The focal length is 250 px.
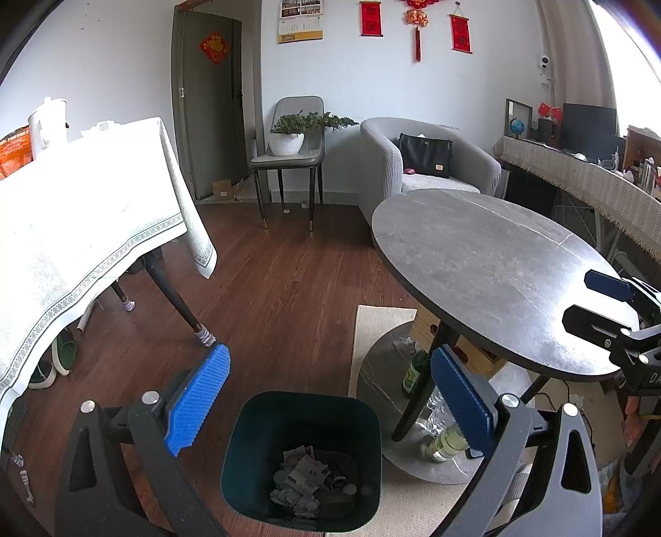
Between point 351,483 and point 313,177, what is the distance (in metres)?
1.37

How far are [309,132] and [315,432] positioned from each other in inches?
62.74

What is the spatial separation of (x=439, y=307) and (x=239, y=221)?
1687 millimetres

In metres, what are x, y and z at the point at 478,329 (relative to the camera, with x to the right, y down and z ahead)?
(0.118, 0.044, 0.172)

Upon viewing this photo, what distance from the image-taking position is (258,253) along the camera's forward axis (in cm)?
129.7

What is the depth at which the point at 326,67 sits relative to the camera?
1289 mm

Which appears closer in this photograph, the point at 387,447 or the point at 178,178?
the point at 387,447

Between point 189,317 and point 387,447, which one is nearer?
point 387,447

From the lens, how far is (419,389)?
31.6cm

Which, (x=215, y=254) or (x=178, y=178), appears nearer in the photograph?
(x=178, y=178)

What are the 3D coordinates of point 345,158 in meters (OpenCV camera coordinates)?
(0.117, -0.813, 1.657)

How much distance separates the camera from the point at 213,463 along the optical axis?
460 millimetres

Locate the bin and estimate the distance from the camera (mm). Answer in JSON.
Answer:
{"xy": [300, 459], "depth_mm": 448}

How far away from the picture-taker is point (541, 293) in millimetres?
204

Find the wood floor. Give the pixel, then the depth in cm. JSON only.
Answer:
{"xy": [273, 289], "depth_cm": 104.7}

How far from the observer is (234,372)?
0.71 m

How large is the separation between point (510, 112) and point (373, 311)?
5.623ft

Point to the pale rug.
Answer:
[380,326]

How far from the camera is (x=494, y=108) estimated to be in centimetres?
120.2

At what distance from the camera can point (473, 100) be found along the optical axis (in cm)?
121.7
